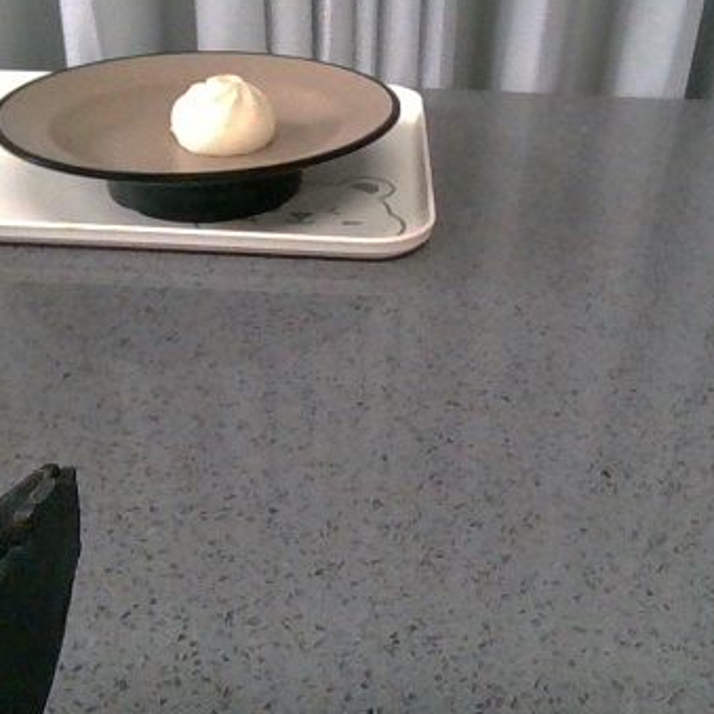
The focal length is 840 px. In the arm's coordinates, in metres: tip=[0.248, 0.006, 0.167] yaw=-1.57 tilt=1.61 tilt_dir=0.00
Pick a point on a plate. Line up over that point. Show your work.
Plate: pixel (81, 119)
Going straight down, the gripper lands: below the picture
Error right in the picture ≈ -0.158 m
Error up in the picture ≈ 0.407 m
Picture right, in the arm's axes = (cos(yaw), sin(yaw)) = (cos(-1.57), sin(-1.57)) = (0.001, -1.000)
Picture up, in the arm's axes = (-sin(yaw), cos(yaw)) = (1.000, 0.001)
Move = error right × picture right + error up × picture up = -0.158 × (0.001, -1.000) + 0.407 × (1.000, 0.001) = (0.407, 0.158) m
Goal = tip + move = (0.248, 0.006) + (0.407, 0.158) = (0.655, 0.164) m
Distance to move = √(0.407² + 0.158²) = 0.437 m
Lined up to begin with (within 0.02 m)? 0.437 ≥ 0.02, so no
